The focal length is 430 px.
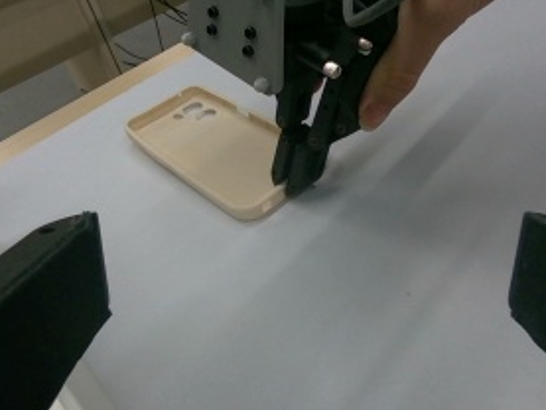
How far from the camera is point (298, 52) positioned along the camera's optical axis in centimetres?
18.2

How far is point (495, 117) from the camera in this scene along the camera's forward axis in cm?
29.8

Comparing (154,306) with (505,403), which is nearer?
(505,403)

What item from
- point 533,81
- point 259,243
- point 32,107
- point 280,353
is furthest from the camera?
point 32,107

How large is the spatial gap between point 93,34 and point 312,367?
174.8 centimetres

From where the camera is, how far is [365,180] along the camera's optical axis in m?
0.274

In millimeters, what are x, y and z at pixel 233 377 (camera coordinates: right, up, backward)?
(-18, -78, -193)

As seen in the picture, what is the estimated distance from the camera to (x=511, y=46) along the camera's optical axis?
361 millimetres

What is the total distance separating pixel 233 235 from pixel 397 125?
148 millimetres

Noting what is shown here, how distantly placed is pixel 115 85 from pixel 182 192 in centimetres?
28.3

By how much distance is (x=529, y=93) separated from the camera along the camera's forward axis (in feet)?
1.014

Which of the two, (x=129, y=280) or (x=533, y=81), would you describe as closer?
(x=129, y=280)

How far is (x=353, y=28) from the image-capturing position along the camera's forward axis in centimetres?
18.0

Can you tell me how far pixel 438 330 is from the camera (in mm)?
192

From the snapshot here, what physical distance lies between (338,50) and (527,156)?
0.515 ft

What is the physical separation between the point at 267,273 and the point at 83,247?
15.7 cm

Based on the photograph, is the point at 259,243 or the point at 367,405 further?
the point at 259,243

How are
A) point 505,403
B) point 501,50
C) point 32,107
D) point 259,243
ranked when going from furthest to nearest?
point 32,107 > point 501,50 > point 259,243 > point 505,403

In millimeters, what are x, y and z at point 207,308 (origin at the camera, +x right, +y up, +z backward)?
(-34, -54, -223)

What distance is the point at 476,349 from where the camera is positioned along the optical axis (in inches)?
7.19

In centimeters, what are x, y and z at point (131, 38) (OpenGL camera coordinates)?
(-59.5, 69.9, -176.7)

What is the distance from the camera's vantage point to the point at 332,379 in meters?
0.185

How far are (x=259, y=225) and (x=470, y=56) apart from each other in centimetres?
24.8
